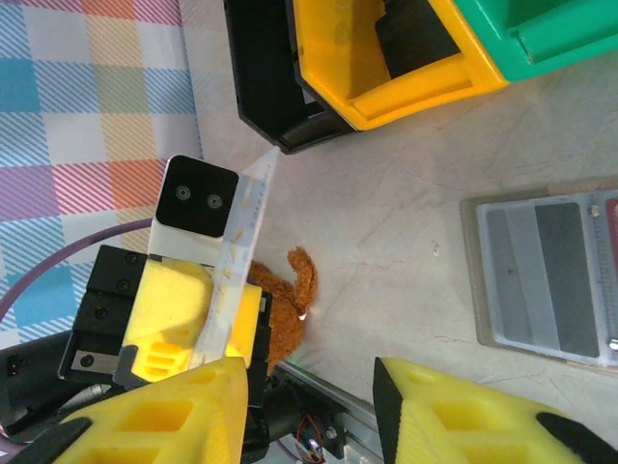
The spot at pixel (587, 239) is at a depth of 19.8 centimetres.
The vector from the spot at pixel (569, 336) to the spot at pixel (508, 370) has a length of 5.8 centimetres.
Relative to the camera, the spot at pixel (101, 71) is deeper than the spot at pixel (323, 440) by 21.8 centimetres.
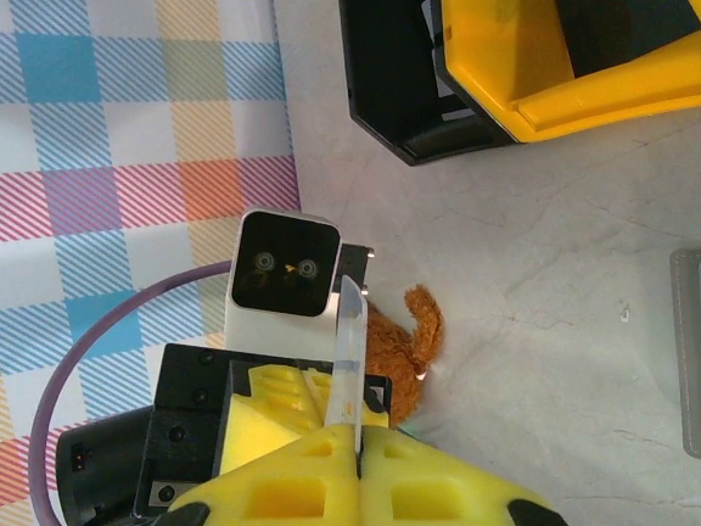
The spot at pixel (335, 201) is at a depth of 60.6 centimetres.
The vector from the spot at pixel (147, 32) to the spot at pixel (7, 70) has a length of 18.4 centimetres.
Relative to the camera, the spot at pixel (7, 70) is deeper than the spot at pixel (637, 156) by 36.4 centimetres.
